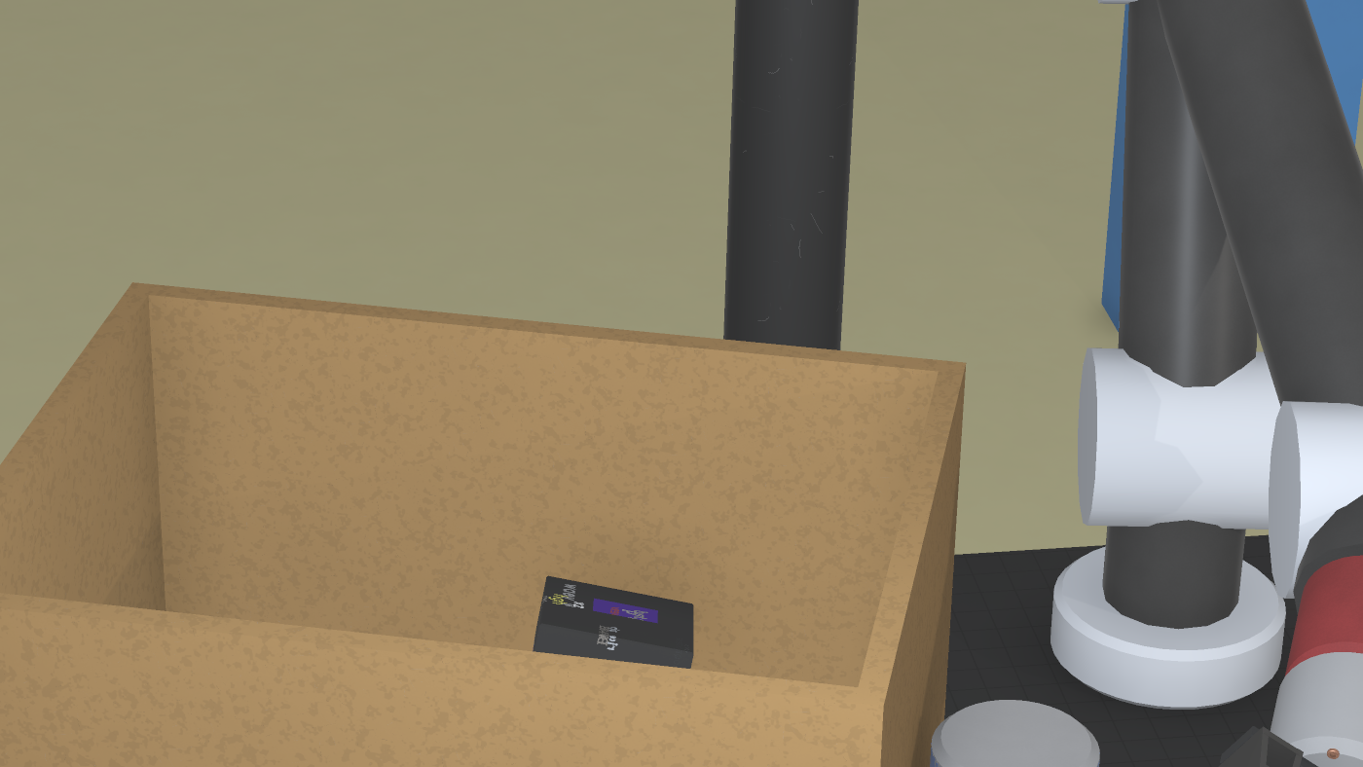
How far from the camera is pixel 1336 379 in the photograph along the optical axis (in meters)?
1.63

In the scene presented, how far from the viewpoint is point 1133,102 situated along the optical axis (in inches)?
70.32

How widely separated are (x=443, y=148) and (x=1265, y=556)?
2.12m

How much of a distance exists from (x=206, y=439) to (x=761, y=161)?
0.30 meters

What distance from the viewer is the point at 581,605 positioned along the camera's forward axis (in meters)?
1.68

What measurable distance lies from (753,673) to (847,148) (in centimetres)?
25.9

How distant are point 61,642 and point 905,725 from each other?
35.3 centimetres

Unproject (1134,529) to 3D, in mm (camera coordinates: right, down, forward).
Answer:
(226, 73, 1806)

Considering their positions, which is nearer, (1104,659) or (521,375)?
(521,375)

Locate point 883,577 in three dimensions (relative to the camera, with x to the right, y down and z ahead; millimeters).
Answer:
(96, 92, 1716)

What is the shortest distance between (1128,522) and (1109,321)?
72.45 inches

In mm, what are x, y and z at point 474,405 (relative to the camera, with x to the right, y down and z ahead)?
(-98, 10, 1713)

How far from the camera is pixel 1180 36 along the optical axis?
68.59 inches

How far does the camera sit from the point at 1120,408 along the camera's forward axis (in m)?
1.77

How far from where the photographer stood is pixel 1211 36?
1.72 meters

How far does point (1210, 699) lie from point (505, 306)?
74.04 inches

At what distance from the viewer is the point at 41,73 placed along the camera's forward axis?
4.14m

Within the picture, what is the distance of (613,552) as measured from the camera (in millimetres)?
1736

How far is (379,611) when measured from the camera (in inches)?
69.90

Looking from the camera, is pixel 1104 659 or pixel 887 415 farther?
pixel 1104 659
